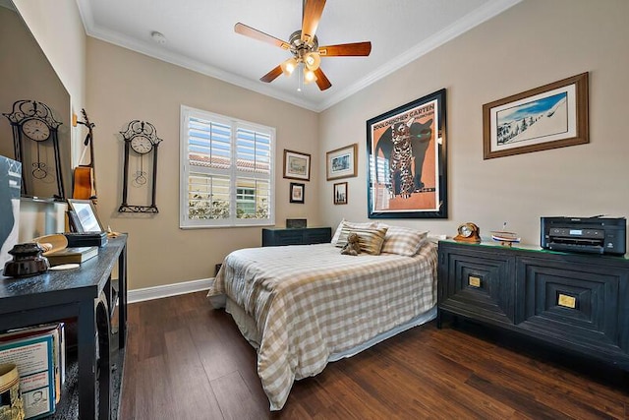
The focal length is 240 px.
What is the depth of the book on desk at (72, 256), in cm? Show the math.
Edges: (45, 256), (98, 252)
Physical size ≈ 20.3 cm
Size in pixels = √((98 - 45)² + (256 - 252)²) = 53 px
Distance from the camera = focal length · physical size / size in pixels = 240 · 20.3 / 53 = 91.9 cm
